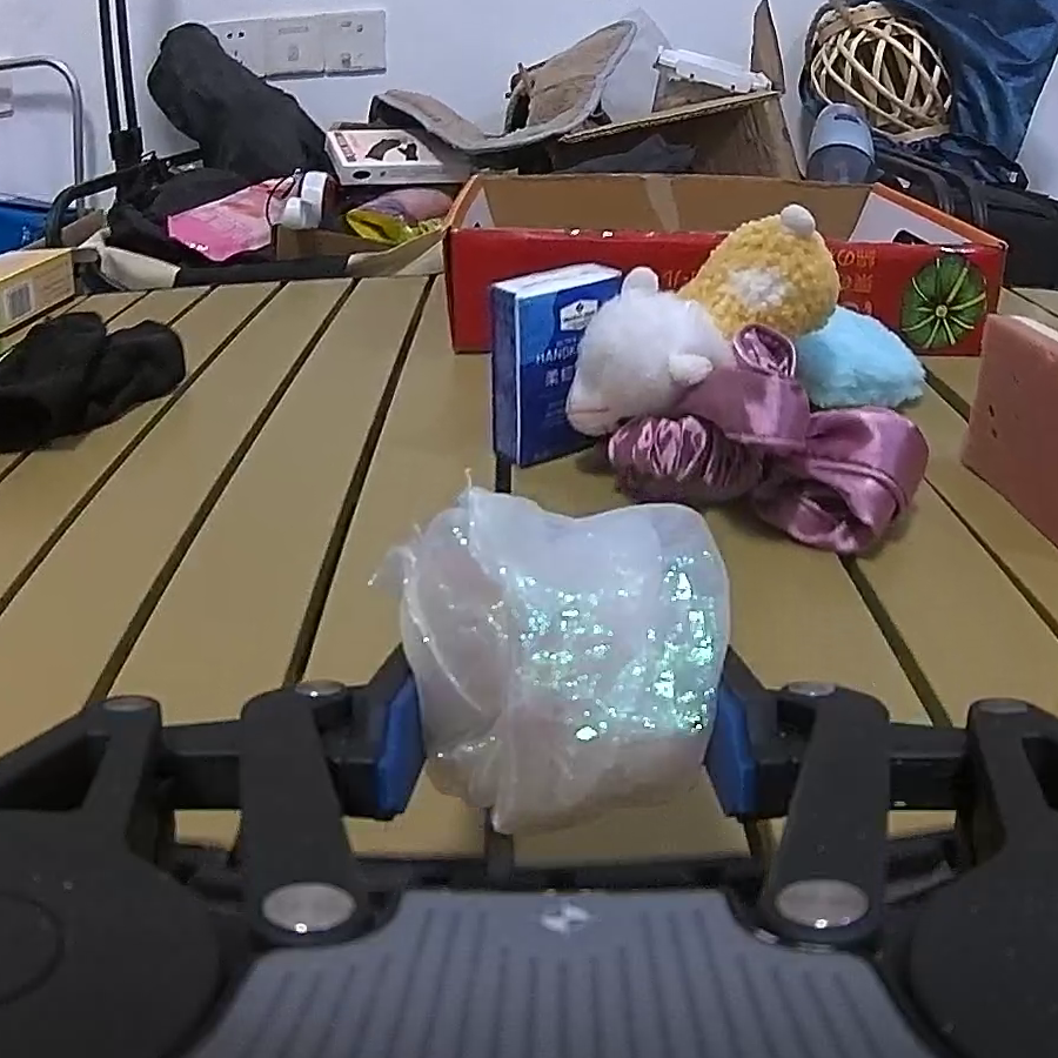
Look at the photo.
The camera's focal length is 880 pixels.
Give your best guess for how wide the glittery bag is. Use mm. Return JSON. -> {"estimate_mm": 48}
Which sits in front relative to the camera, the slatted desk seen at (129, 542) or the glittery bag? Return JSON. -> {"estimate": "glittery bag"}
